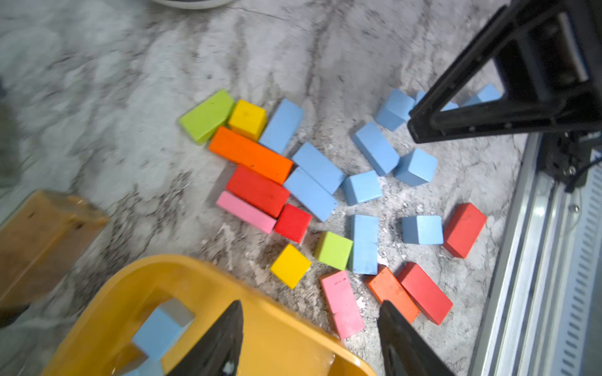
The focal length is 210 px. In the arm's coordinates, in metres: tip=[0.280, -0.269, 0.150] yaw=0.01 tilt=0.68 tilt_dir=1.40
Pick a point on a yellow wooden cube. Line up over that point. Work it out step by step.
Yellow wooden cube: pixel (291, 264)
Where the gripper would land: (291, 271)
Gap right in the image ~ 0.000 m
Gap up in the image ~ 0.006 m
Image right, in the arm's axes = (cos(yaw), sin(yaw)) = (cos(0.01), sin(0.01)) = (1.000, 0.010)
Image up, in the arm's axes = (-sin(yaw), cos(yaw)) = (-0.010, 1.000)
Move = gap right * image right + gap up * image up = 0.000 * (1.000, 0.010) + 0.006 * (-0.010, 1.000) = (0.000, 0.006) m
New position = tip + move = (0.280, -0.269) + (0.000, 0.006) = (0.280, -0.263) m
Length of the move = sqrt(0.000**2 + 0.006**2) = 0.006 m
Already lined up (within 0.02 m)? 0.006 < 0.02, so yes
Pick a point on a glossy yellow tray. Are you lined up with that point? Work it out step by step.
Glossy yellow tray: pixel (287, 346)
Where the gripper would land: (291, 271)
Gap right in the image ~ -0.002 m
Gap up in the image ~ -0.073 m
Image right, in the arm's axes = (cos(yaw), sin(yaw)) = (cos(0.01), sin(0.01)) = (1.000, 0.010)
Image up, in the arm's axes = (-sin(yaw), cos(yaw)) = (-0.010, 1.000)
Move = gap right * image right + gap up * image up = -0.002 * (1.000, 0.010) + (-0.073) * (-0.010, 1.000) = (-0.001, -0.073) m
New position = tip + move = (0.280, -0.269) + (-0.001, -0.073) = (0.279, -0.342) m
Length of the move = sqrt((-0.001)**2 + (-0.073)**2) = 0.073 m
Lined up (within 0.02 m)? 0.073 >= 0.02, so no
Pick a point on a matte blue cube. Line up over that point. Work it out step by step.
Matte blue cube: pixel (417, 167)
Where the gripper would land: (291, 271)
Gap right in the image ~ 0.140 m
Gap up in the image ~ 0.102 m
Image right, in the arm's axes = (cos(yaw), sin(yaw)) = (cos(0.01), sin(0.01)) = (1.000, 0.010)
Image up, in the arm's axes = (-sin(yaw), cos(yaw)) = (-0.010, 1.000)
Move = gap right * image right + gap up * image up = 0.140 * (1.000, 0.010) + 0.102 * (-0.010, 1.000) = (0.139, 0.103) m
New position = tip + move = (0.280, -0.269) + (0.139, 0.103) = (0.419, -0.166) m
Length of the move = sqrt(0.139**2 + 0.103**2) = 0.173 m
Already lined up (within 0.02 m)? 0.173 >= 0.02, so no
